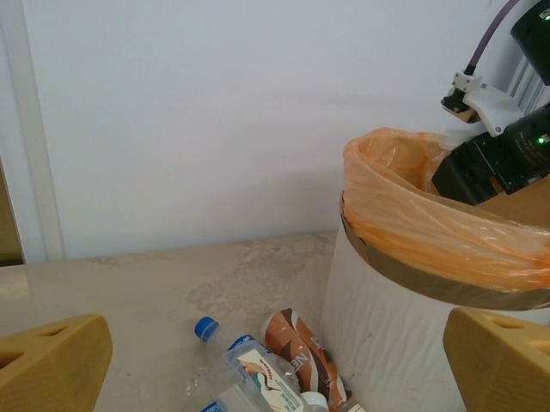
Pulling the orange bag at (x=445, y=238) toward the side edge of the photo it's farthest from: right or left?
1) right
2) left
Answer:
2
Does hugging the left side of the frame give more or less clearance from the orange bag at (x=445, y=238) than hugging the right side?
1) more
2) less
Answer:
1
